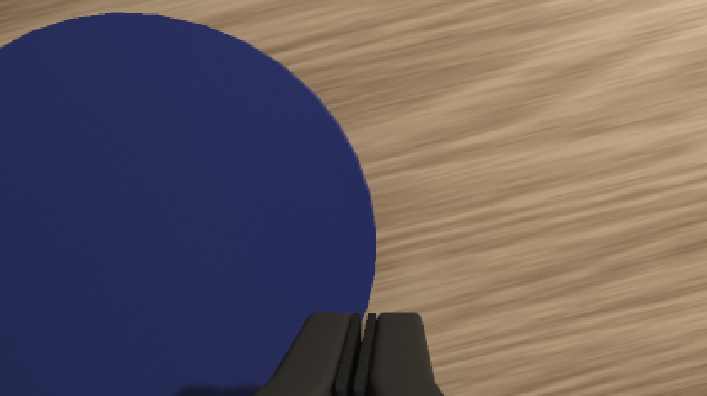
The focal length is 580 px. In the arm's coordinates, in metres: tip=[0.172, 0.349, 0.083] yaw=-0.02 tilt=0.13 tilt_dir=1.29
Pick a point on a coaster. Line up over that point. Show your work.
Coaster: pixel (132, 228)
Where the gripper would land: (379, 264)
Offset right in the image ≈ -0.055 m
Offset up in the image ≈ 0.010 m
Image right, in the arm's axes = (cos(yaw), sin(yaw)) = (cos(-0.02), sin(-0.02)) = (1.000, -0.020)
Image up, in the arm's axes = (-sin(yaw), cos(yaw)) = (0.020, 1.000)
Move = offset right × image right + offset up × image up = -0.055 × (1.000, -0.020) + 0.010 × (0.020, 1.000) = (-0.055, 0.011) m
Goal = tip + move = (0.172, 0.349) + (-0.055, 0.011) = (0.117, 0.360) m
Distance to move = √((-0.055)² + 0.011²) = 0.056 m
Lined up already (within 0.02 m)? 0.056 ≥ 0.02, so no
